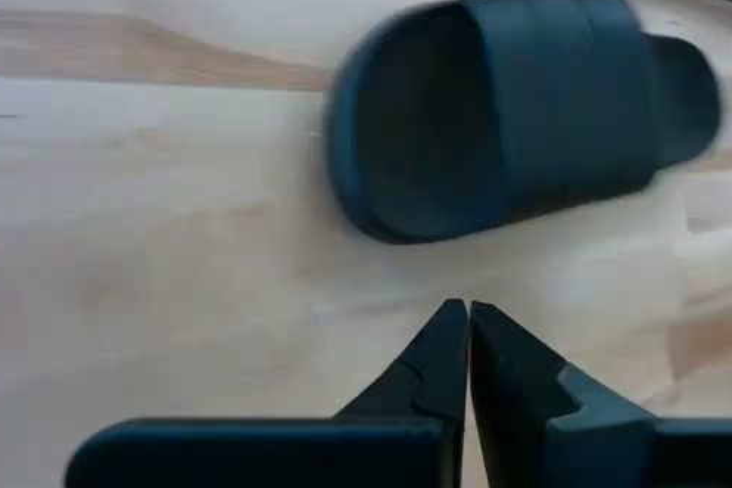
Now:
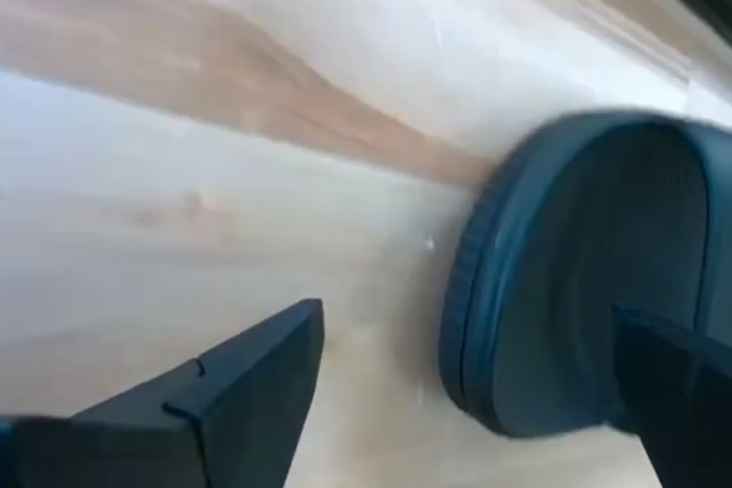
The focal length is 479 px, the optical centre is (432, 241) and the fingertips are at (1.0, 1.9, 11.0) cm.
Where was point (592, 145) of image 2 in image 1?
[390, 40]
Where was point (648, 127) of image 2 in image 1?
[434, 12]
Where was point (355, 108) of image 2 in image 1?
[230, 56]
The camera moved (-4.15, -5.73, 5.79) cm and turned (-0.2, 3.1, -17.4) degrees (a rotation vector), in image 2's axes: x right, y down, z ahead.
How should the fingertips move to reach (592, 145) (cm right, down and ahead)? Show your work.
In image 1: (390, 40)
Lens distortion: small
Corrected for the turn = (390, 40) rotated by (0.2, -3.1, 17.4) degrees = (427, 30)
Shift in x = 427 - 592 = -165 px
Pixels from centre = 427 - 432 = -5 px
Depth = (focal length * move right - pixels from centre * move ahead) / shift = (479 * (-4.15) - (-5) * 5.79) / (-165) = (-1987.85 - (-28.95)) / (-165) = -1958.9 / (-165) = 11.9 cm
Right of the camera = (x - centre x) * depth / focal length = (592 - 432) * 11.9 / 479 = 4.0 cm
Down from the camera = (y - centre y) * depth / focal length = (145 - 241) * 11.9 / 479 = -2.4 cm
Offset = (right, down, depth) - fingertips = (4.0, -2.4, 11.9) - (1.0, 1.9, 11.0) = (3.0, -4.3, 0.9) cm
Would the fingertips close on that exact spot? no
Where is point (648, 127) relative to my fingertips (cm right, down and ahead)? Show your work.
In image 1: (434, 12)
Lens distortion: small
Corrected for the turn = (434, 12) rotated by (0.2, -3.1, 17.4) degrees = (477, 18)
Shift in x = 477 - 648 = -171 px
Pixels from centre = 477 - 432 = 45 px
Depth = (focal length * move right - pixels from centre * move ahead) / shift = (479 * (-4.15) - 45 * 5.79) / (-171) = (-1987.85 - 260.55) / (-171) = -2248.4 / (-171) = 13.1 cm
Right of the camera = (x - centre x) * depth / focal length = (648 - 432) * 13.1 / 479 = 5.9 cm
Down from the camera = (y - centre y) * depth / focal length = (127 - 241) * 13.1 / 479 = -3.1 cm
Offset = (right, down, depth) - fingertips = (5.9, -3.1, 13.1) - (1.0, 1.9, 11.0) = (4.9, -5.0, 2.1) cm
Would the fingertips close on that exact spot? no
